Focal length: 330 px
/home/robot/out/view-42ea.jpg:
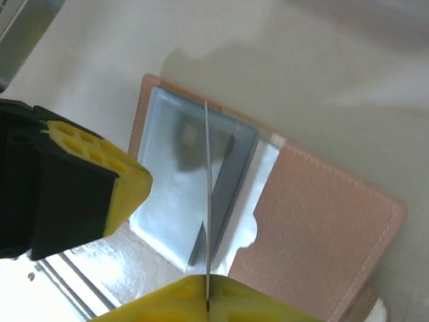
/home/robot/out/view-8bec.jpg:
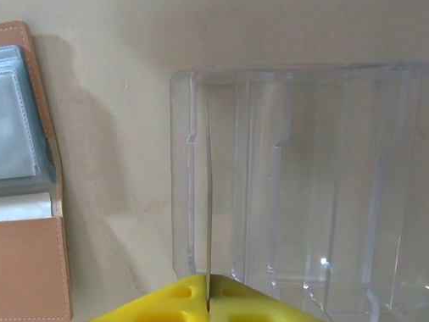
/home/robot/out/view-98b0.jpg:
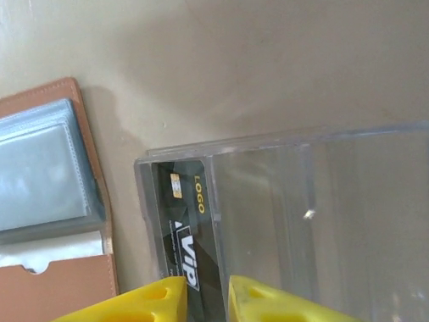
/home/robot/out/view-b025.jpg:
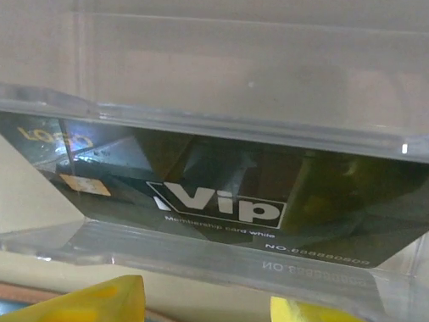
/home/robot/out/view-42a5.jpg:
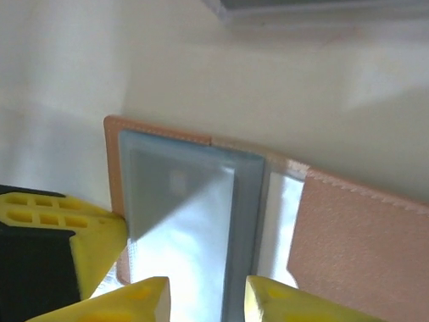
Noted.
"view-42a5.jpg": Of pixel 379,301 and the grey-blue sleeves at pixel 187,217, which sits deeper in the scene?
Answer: The grey-blue sleeves at pixel 187,217 is more distant.
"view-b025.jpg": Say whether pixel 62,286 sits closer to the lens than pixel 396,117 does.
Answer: no
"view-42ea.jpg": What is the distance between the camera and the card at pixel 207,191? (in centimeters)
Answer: The card at pixel 207,191 sits about 17.8 centimeters away.
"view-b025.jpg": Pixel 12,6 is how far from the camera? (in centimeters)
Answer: Approximately 10.2 centimeters.
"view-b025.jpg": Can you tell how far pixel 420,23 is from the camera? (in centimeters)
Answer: 8.4 centimeters or so.
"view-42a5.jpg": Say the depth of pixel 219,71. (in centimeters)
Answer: 13.0 centimeters.
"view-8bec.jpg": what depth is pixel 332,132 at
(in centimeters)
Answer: It's about 16.2 centimeters away.
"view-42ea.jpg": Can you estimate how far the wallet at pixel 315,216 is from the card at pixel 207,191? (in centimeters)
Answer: 5.7 centimeters
